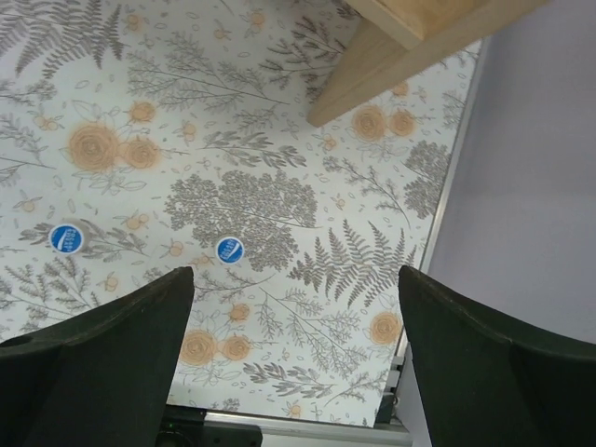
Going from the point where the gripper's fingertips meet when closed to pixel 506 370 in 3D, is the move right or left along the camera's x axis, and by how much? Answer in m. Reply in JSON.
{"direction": "right", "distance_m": 0.042}

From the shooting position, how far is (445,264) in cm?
45.7

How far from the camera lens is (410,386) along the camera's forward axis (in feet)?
1.48

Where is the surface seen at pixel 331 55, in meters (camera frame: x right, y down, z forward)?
(0.036, -0.183, 0.388)

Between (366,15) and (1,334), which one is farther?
(1,334)

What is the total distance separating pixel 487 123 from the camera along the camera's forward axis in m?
0.45

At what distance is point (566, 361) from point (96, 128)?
0.38m

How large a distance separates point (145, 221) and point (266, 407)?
0.792 feet

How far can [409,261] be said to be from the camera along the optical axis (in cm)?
43.6

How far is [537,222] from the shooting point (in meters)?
0.36

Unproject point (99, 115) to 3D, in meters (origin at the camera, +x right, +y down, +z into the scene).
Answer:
(-0.185, -0.104, 0.336)

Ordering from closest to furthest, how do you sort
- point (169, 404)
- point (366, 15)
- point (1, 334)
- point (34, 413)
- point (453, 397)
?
1. point (34, 413)
2. point (453, 397)
3. point (366, 15)
4. point (1, 334)
5. point (169, 404)

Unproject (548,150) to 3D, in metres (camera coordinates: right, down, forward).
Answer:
(0.251, -0.077, 0.363)

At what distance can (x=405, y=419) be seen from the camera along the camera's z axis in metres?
0.46

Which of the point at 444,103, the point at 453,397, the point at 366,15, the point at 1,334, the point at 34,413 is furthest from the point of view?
the point at 444,103

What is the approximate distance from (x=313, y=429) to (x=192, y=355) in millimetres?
170

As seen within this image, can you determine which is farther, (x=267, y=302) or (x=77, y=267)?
(x=267, y=302)

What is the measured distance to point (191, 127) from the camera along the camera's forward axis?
0.36 m

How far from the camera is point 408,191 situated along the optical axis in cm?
42.7

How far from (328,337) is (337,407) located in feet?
0.29

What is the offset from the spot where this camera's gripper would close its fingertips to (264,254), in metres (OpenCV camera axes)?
(-0.034, 0.010, 0.240)

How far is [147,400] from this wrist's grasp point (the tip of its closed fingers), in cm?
6.9

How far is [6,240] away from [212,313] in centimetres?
19.8

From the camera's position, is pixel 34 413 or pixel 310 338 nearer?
pixel 34 413

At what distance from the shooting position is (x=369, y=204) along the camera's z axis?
0.41 m

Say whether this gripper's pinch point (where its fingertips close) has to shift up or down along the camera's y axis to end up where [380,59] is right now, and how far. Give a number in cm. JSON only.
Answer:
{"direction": "up", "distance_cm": 12.5}

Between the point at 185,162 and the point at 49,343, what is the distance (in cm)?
30.8
